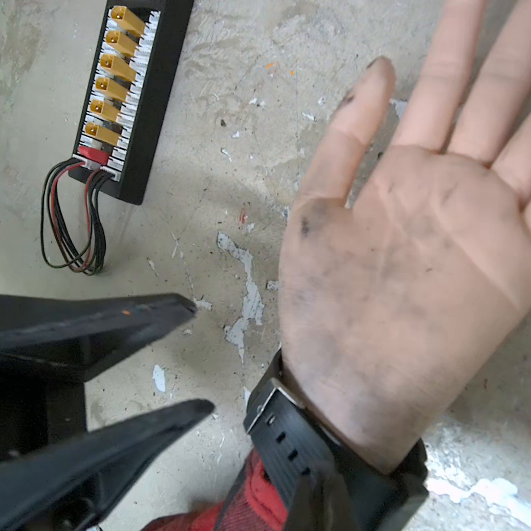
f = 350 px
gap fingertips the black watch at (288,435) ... 0.024 m.
